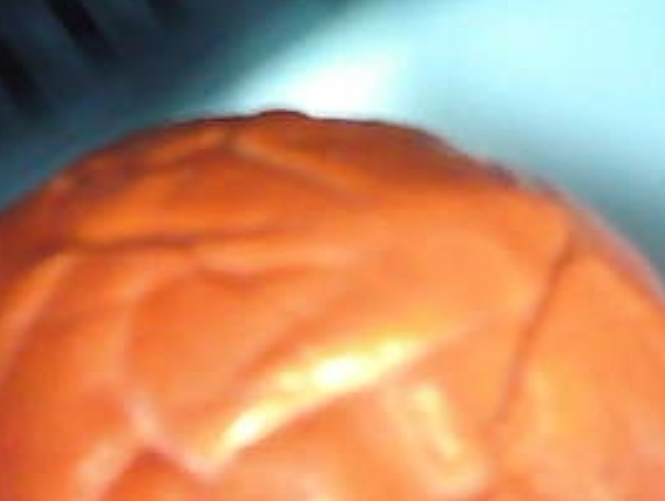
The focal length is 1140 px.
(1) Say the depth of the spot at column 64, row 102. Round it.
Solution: 10 in.
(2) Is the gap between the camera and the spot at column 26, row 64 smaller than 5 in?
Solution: No.
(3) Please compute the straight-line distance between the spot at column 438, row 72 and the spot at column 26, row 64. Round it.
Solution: 4 in.
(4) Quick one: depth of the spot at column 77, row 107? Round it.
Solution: 10 in.
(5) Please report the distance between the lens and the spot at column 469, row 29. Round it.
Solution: 11 in.
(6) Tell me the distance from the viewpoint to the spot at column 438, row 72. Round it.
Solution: 11 in.
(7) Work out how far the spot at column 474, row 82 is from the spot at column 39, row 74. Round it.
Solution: 4 in.
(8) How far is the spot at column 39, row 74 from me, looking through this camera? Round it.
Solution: 10 in.
